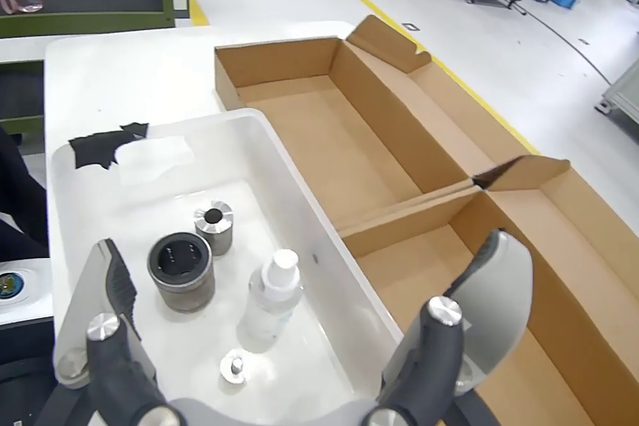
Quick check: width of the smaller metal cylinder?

Around 1.3 in across.

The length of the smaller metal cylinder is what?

Around 2.1 in long.

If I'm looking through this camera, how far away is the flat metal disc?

It's 9.2 in away.

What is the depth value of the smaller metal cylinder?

Looks like 11.5 in.

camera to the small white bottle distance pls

Roughly 8.3 in from the viewpoint.

